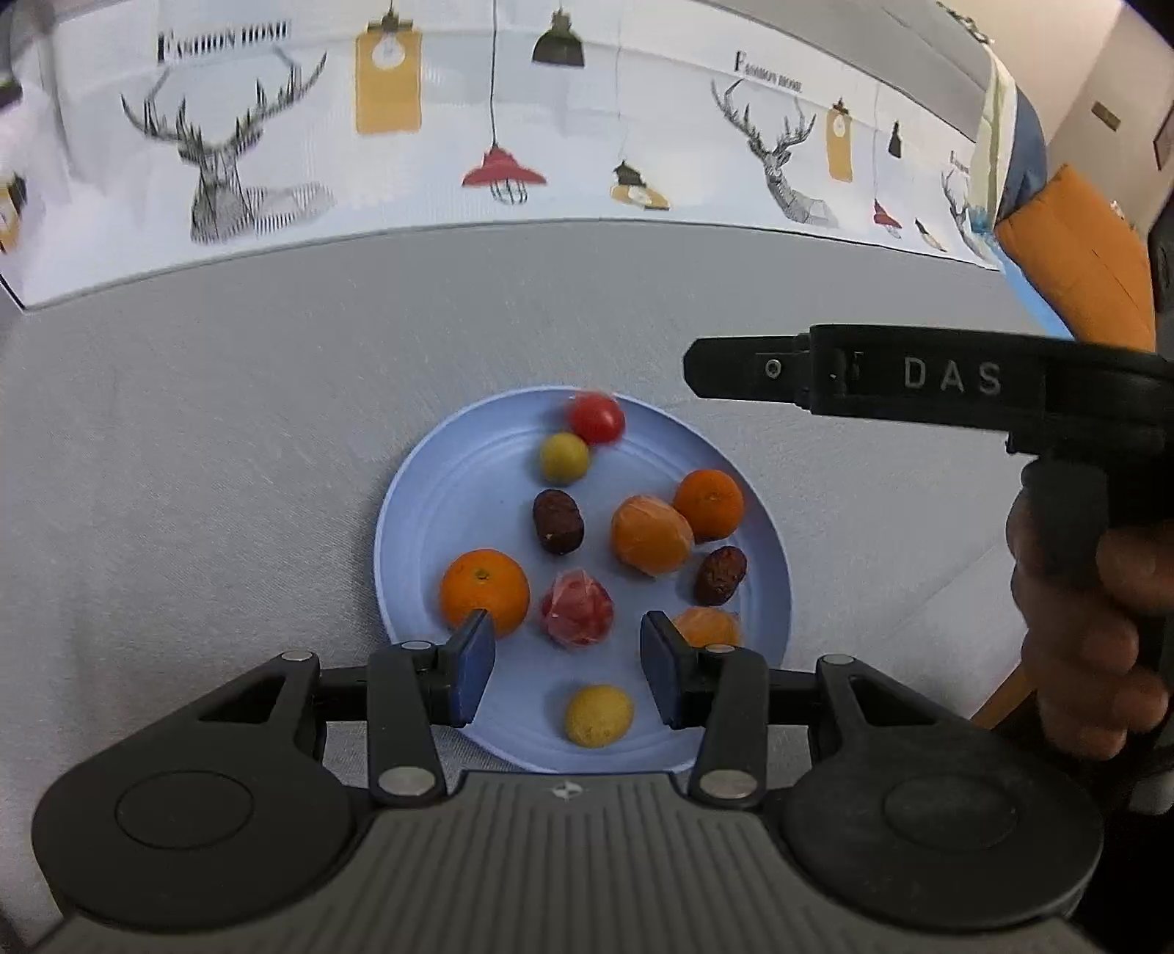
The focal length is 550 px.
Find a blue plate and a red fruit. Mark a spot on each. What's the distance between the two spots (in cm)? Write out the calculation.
Blue plate: pixel (467, 488), depth ≈ 26.5 cm
Red fruit: pixel (577, 607), depth ≈ 21.8 cm
Difference in the image plane ≈ 7.3 cm
Depth difference = 26.5 − 21.8 = 4.7 cm
Straight-line distance = √(difference in the image plane² + depth difference²) = √(7.3² + 4.7²) = 8.7 cm
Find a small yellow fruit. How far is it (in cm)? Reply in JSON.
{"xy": [596, 720], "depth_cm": 20.4}
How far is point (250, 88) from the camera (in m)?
0.313
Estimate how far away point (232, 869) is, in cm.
3.8
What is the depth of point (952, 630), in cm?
29.7
